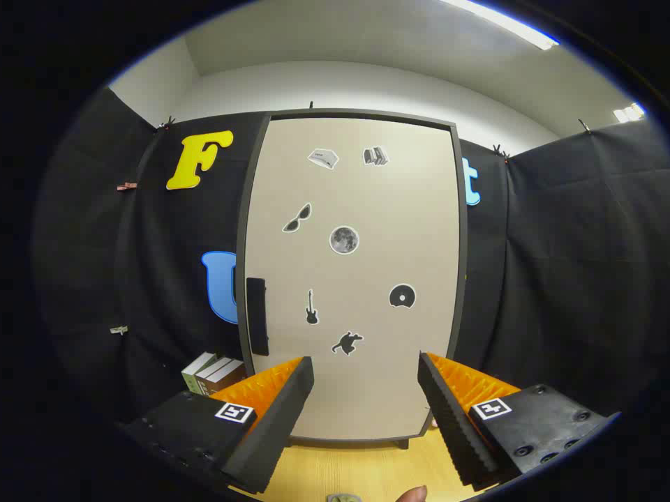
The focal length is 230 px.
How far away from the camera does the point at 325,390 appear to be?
0.35 m

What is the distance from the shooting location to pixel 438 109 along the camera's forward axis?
1.06 m

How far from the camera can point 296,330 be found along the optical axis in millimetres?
359

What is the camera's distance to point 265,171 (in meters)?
0.37

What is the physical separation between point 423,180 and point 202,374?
0.79 metres

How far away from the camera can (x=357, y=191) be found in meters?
0.36

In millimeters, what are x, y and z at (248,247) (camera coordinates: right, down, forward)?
(-146, -7, 369)

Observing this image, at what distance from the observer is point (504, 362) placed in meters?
0.75

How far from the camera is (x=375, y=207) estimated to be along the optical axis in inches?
14.15

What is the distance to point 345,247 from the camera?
36.0 centimetres

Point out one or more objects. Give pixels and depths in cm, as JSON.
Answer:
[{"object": "square black-and-white marker", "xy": [234, 413], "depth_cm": 6.6}, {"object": "flat handle", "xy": [257, 316], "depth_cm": 35.5}]

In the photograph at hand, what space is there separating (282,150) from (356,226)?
0.21 meters

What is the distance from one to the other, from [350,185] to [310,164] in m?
0.08

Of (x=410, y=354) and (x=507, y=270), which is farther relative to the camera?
(x=507, y=270)

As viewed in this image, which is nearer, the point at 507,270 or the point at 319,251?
the point at 319,251

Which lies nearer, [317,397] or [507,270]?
[317,397]

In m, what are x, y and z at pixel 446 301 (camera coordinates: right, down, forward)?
(0.186, 0.098, 0.345)

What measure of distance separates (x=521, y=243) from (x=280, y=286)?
1014 mm
